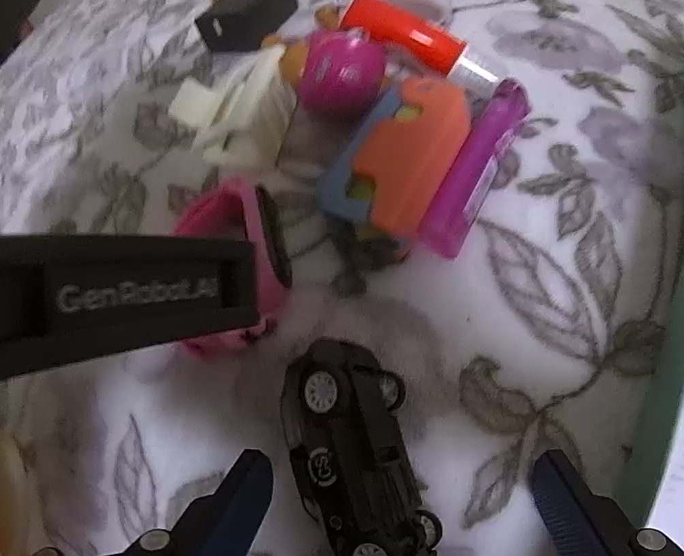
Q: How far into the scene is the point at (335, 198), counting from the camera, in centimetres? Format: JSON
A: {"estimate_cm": 13.8}
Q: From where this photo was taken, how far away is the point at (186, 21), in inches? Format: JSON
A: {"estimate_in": 10.7}
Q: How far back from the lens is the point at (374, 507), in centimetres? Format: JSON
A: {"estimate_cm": 9.1}
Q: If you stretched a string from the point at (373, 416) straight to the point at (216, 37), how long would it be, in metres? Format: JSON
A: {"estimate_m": 0.235}
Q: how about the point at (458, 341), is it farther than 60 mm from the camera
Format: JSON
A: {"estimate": true}
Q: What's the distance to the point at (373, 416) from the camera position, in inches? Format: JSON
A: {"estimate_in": 4.1}
